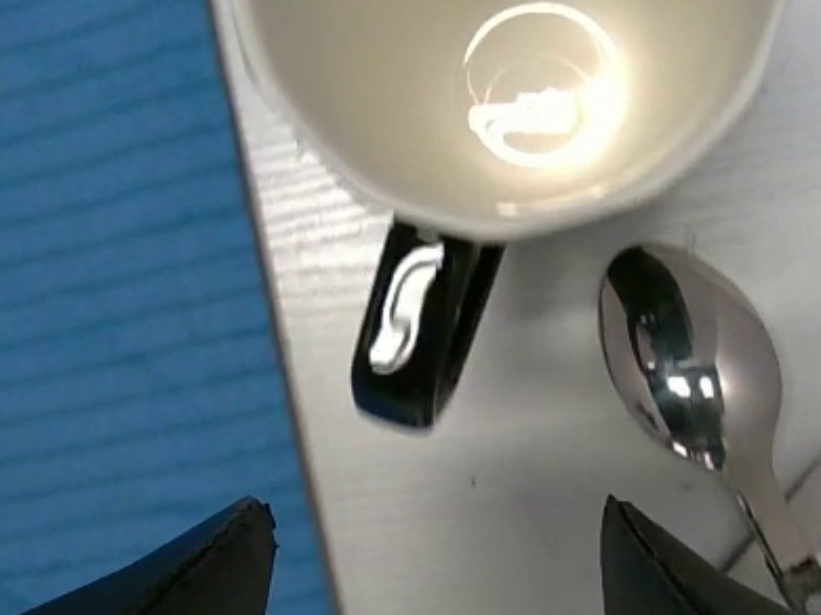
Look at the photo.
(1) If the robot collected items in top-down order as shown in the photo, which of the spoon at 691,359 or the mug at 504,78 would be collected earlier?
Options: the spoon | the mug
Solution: the mug
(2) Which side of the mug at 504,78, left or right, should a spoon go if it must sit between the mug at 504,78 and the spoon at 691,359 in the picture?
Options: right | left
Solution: right
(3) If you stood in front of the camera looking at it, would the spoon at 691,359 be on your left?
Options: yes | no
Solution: yes
